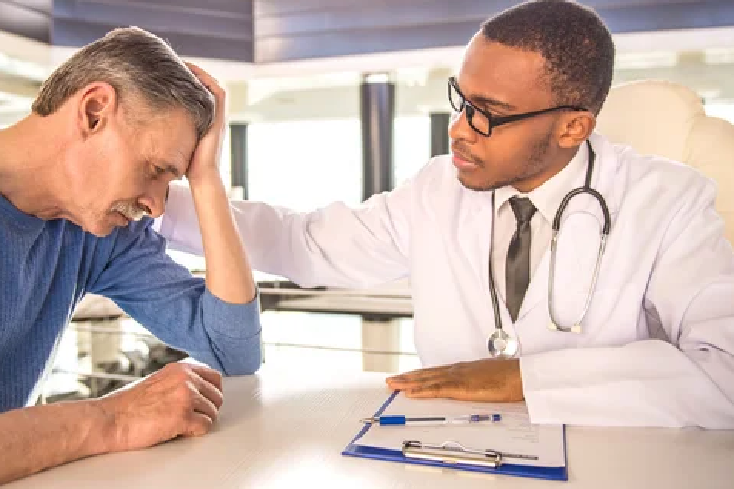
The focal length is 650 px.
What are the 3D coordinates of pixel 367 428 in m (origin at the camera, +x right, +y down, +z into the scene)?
(0.00, 0.24, 0.86)

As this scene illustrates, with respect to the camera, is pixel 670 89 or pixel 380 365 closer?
pixel 670 89

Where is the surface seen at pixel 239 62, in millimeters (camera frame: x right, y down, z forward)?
(-829, -1182, 4231)

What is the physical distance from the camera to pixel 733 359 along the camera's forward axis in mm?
945

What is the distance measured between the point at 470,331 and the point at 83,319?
3428mm

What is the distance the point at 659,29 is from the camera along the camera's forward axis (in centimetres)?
355

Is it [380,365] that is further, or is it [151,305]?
[380,365]

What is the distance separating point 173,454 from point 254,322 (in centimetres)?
40

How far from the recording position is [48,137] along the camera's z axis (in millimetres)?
958

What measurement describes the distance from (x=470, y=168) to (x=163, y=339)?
67 cm

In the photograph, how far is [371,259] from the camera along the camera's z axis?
1498 mm

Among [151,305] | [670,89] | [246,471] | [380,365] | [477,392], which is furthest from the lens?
[380,365]

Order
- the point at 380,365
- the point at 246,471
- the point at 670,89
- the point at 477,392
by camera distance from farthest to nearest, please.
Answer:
the point at 380,365
the point at 670,89
the point at 477,392
the point at 246,471

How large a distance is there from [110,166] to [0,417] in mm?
386

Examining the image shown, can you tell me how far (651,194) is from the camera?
119cm

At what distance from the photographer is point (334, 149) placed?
7.64m

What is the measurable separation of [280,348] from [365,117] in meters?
1.84

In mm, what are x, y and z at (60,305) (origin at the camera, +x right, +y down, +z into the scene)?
(-507, 101, 1074)

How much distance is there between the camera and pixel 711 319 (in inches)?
39.7

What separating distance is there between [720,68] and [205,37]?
13.0 feet

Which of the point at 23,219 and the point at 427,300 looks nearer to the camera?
the point at 23,219

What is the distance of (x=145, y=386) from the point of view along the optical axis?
0.84m

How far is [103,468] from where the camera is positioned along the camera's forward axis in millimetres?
720
